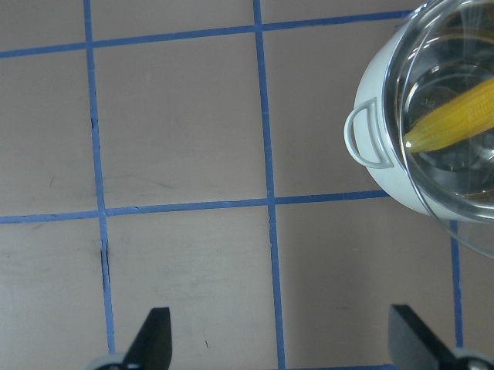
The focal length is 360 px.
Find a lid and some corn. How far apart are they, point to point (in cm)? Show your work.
Lid: pixel (443, 92), depth ≈ 43.1 cm
Corn: pixel (467, 116), depth ≈ 38.3 cm
Offset in the image plane ≈ 3.8 cm
Depth offset = 43.1 - 38.3 = 4.8 cm
Total distance = √(offset in the image plane² + depth offset²) = √(3.8² + 4.8²) = 6.1 cm
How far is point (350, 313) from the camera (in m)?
0.485
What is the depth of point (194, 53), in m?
0.494
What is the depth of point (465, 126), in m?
0.385
